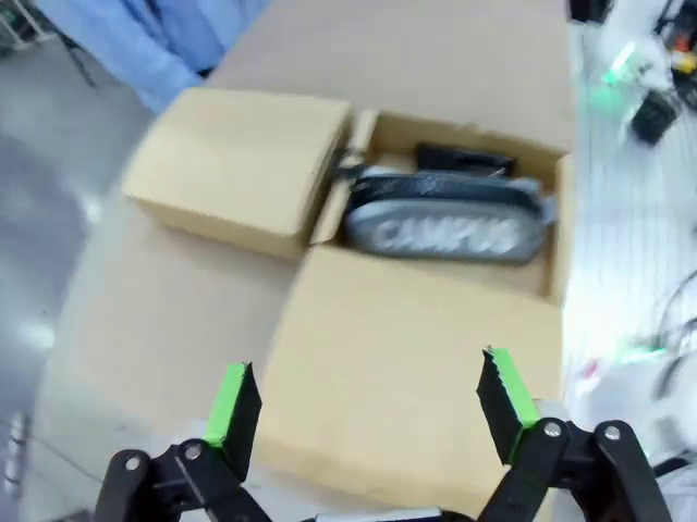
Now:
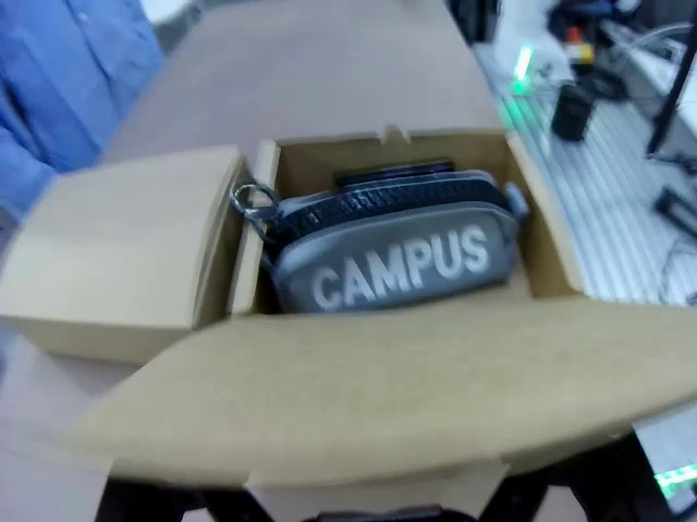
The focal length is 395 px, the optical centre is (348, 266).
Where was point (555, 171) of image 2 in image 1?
[622, 165]
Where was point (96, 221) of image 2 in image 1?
[224, 136]
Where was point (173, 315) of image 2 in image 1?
[279, 225]
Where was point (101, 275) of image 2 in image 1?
[226, 182]
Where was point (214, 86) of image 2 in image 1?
[333, 15]
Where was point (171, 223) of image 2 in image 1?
[286, 153]
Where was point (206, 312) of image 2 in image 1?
[302, 226]
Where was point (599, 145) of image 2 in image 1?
[671, 153]
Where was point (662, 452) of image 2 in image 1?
hidden
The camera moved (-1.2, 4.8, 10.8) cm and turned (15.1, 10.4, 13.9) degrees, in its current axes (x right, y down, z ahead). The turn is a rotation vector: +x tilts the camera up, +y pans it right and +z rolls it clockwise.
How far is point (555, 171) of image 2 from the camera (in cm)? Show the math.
Same point in image 1: (622, 165)
Lens distortion: too large to triangulate
Estimated depth ≈ 62.4 cm
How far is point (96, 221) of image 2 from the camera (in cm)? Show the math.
Same point in image 1: (224, 136)
Lens distortion: too large to triangulate
Estimated depth ≈ 30.7 cm
